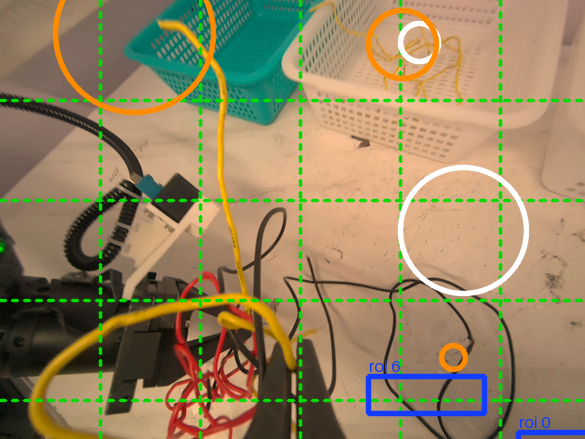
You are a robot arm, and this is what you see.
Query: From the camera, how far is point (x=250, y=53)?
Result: 48.2 cm
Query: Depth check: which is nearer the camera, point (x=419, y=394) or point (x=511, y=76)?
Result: Point (x=419, y=394)
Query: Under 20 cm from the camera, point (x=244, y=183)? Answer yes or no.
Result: No
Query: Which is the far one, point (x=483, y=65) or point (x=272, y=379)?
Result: Point (x=483, y=65)
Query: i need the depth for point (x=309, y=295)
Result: 27.0 cm
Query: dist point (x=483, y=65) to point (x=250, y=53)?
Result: 40.1 cm
